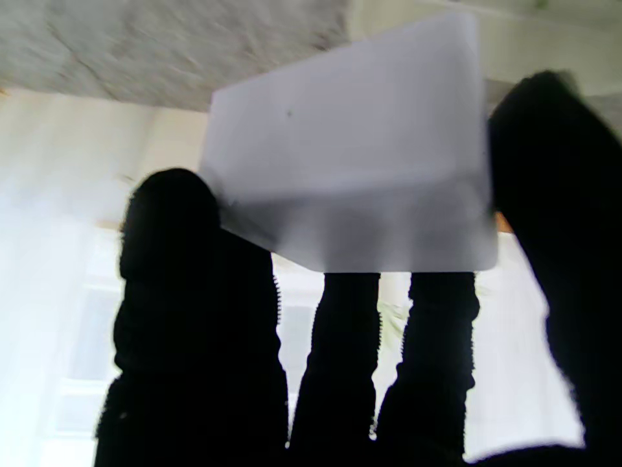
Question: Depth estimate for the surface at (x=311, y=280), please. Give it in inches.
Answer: 16.9in

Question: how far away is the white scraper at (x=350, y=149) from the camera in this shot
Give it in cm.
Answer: 7.5cm

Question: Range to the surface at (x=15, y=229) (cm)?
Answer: 39.6cm

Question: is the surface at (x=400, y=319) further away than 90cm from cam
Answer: no

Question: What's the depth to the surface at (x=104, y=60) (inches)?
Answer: 15.3in

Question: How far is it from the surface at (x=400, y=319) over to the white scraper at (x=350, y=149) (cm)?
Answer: 36.4cm

